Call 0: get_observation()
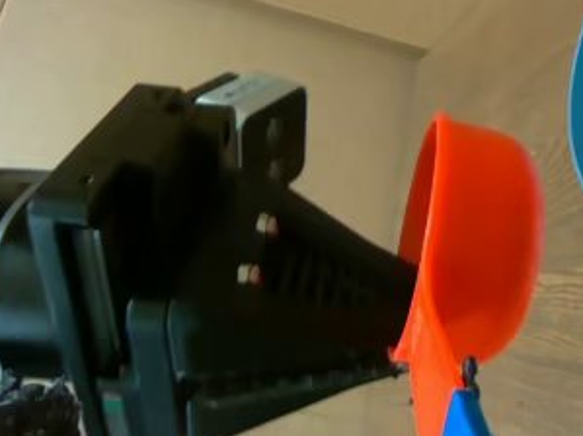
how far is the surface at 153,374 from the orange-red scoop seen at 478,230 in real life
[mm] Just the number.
82
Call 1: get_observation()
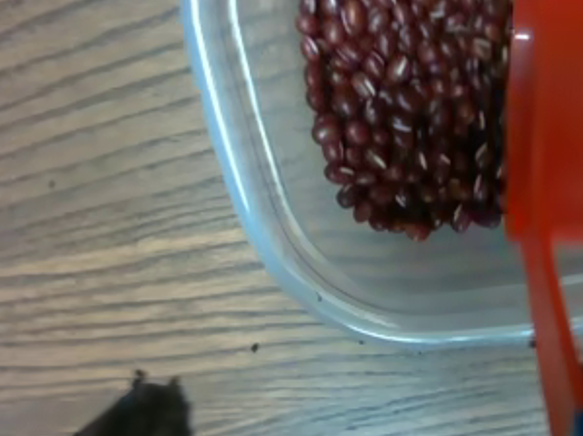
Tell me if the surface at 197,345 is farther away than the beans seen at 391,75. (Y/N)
Y
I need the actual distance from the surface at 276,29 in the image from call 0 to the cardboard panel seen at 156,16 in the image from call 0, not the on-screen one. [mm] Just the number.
168
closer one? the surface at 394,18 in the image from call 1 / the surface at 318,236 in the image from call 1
surface at 394,18 in the image from call 1
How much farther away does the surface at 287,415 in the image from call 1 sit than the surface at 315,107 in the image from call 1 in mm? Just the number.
72
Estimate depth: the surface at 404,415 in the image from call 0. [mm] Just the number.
800
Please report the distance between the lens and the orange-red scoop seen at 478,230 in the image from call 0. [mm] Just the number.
134
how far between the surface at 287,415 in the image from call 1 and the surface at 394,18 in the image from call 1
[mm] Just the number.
148
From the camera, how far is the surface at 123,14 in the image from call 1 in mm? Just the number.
208
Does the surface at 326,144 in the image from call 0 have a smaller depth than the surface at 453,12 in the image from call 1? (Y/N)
N
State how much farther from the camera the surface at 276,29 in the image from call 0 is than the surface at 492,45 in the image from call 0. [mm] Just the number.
227
